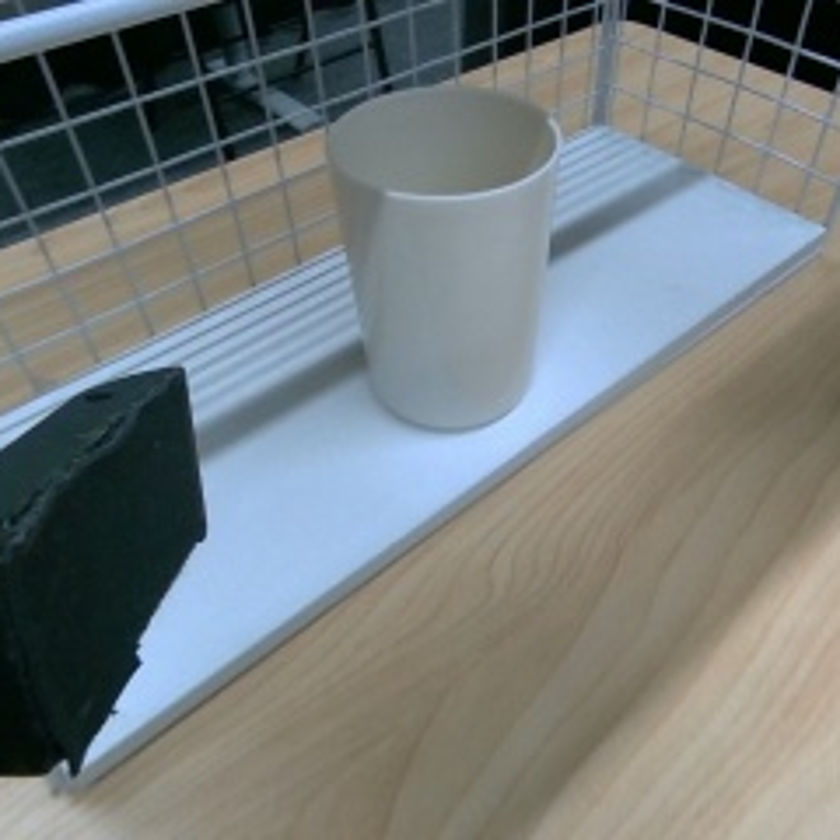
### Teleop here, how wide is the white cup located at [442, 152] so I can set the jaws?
64 millimetres

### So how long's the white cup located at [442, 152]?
115 millimetres

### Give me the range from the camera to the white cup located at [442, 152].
268 millimetres

